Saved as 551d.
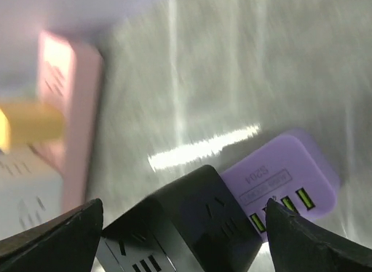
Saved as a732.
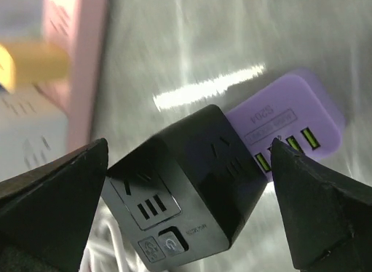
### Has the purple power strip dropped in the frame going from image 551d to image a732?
no

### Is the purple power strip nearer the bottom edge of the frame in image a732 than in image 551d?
no

